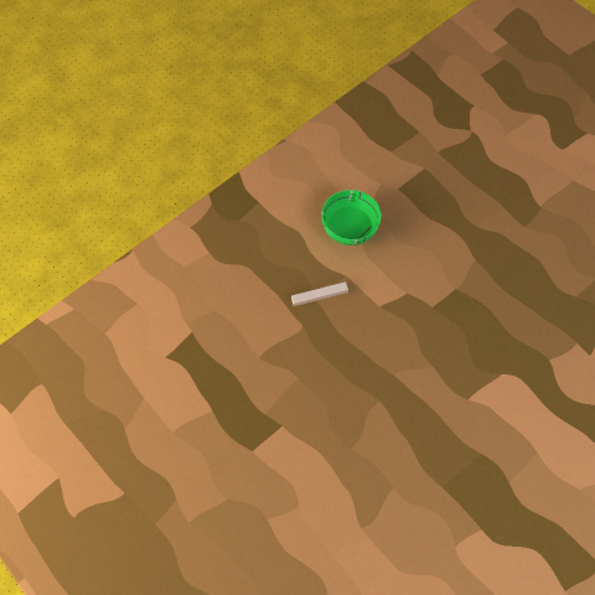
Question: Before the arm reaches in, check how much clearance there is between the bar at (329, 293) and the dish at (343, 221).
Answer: around 0.044 m

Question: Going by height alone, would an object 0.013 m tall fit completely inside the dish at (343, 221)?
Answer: yes

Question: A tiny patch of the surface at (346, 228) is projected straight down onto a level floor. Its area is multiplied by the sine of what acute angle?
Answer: around 90°

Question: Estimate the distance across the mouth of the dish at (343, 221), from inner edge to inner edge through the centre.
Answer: around 0.066 m

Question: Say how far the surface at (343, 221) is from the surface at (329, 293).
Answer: around 0.097 m

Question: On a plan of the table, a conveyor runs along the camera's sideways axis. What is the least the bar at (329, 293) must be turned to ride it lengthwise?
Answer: around 16°

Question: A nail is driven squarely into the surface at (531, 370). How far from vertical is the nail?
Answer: around 0°

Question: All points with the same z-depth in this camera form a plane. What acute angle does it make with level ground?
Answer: around 26°

